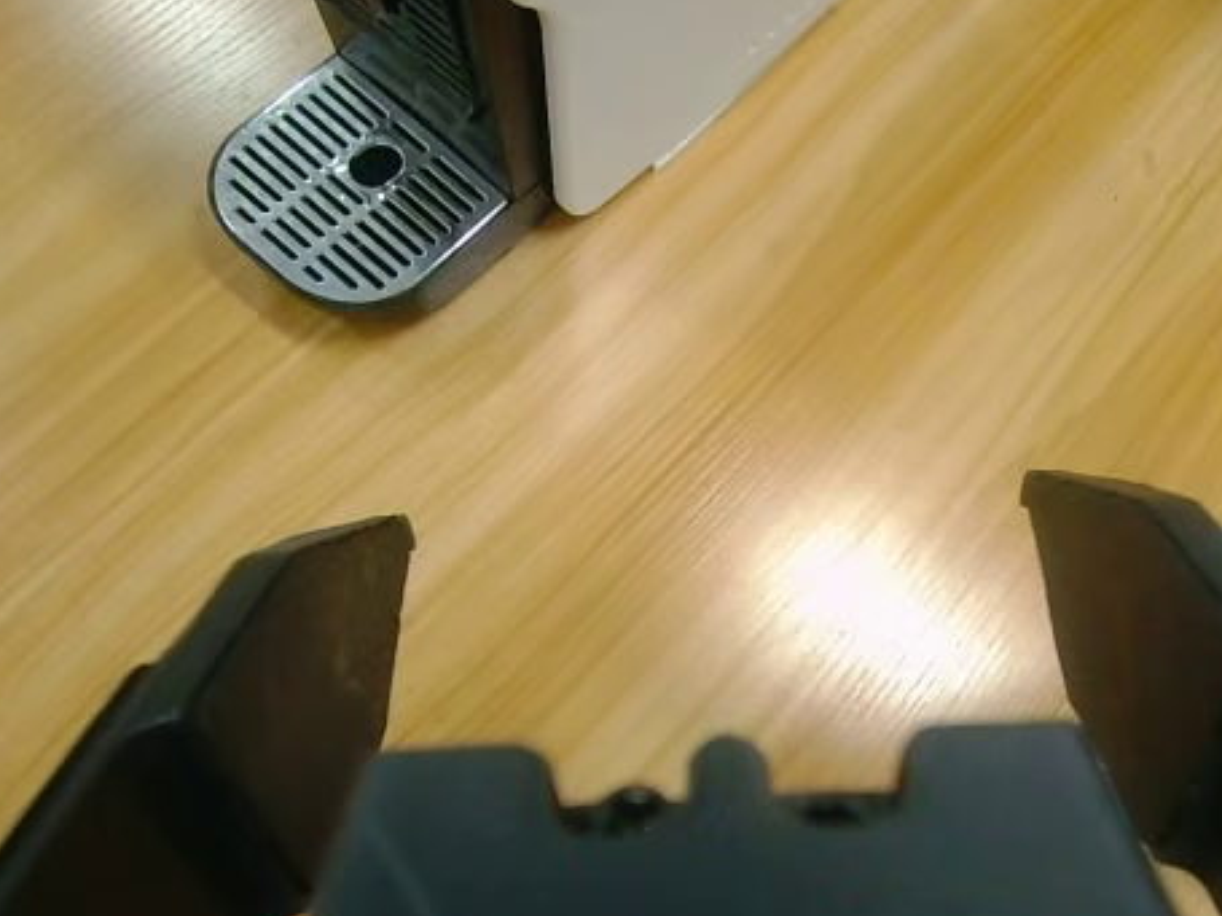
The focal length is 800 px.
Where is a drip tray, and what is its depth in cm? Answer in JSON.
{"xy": [339, 189], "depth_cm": 27.5}
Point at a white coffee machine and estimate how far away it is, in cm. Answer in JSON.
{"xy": [541, 36], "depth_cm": 22.6}
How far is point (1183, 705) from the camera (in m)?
0.085
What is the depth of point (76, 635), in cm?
25.7
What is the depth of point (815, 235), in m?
0.330
